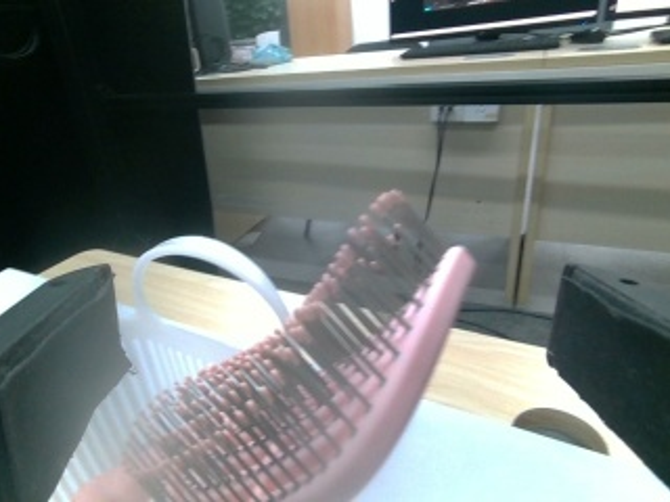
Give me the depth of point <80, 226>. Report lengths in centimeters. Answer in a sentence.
The depth of point <80, 226> is 144.7 centimeters.

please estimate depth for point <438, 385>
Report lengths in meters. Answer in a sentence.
The depth of point <438, 385> is 0.323 meters.

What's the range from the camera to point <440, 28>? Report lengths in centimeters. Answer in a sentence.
Point <440, 28> sits 150.5 centimeters from the camera.

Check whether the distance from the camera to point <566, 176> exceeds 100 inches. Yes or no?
No.

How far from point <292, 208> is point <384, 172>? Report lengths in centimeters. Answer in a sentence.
The actual distance between point <384, 172> and point <292, 208> is close to 38.4 centimeters.

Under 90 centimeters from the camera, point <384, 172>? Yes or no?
No.

